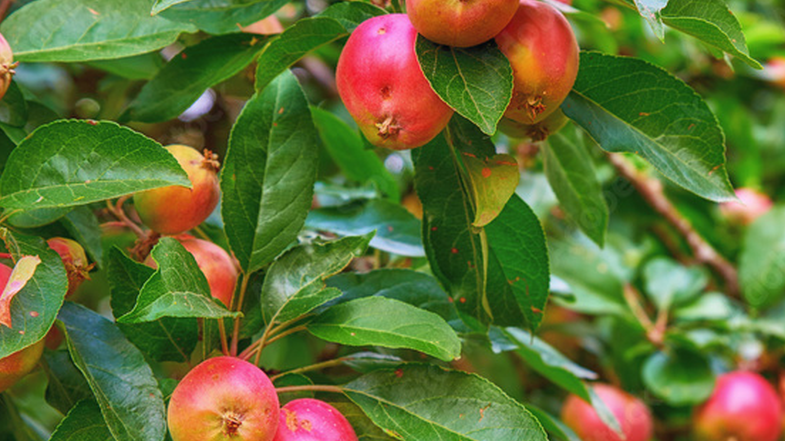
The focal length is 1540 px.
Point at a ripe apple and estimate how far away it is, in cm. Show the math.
Location: (388, 84)
Edges: (364, 20), (414, 147)
Size in the image = √((414 − 364)² + (147 − 20)²) = 136 px
Real size ≈ 4.5 cm
Distance = focal length × real size / size in the image = 1540 × 4.5 / 136 = 51.0 cm
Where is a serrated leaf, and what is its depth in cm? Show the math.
Location: (650, 121)
Edges: (579, 68), (730, 187)
Size in the image = √((730 − 579)² + (187 − 68)²) = 192 px
Real size ≈ 6.7 cm
Distance = focal length × real size / size in the image = 1540 × 6.7 / 192 = 53.7 cm
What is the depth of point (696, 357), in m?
0.80
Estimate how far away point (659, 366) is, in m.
0.79
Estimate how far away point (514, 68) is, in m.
0.51
